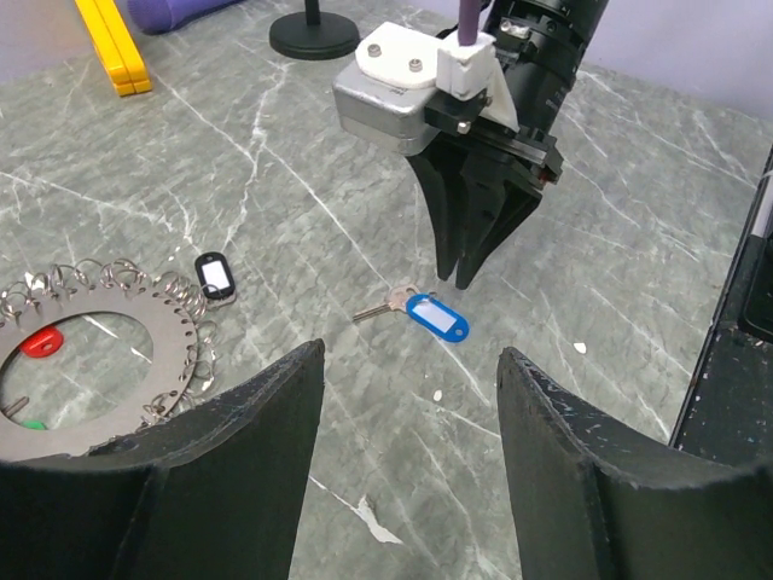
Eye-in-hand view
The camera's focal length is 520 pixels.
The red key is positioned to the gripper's left.
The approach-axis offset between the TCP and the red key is 4.0 inches.
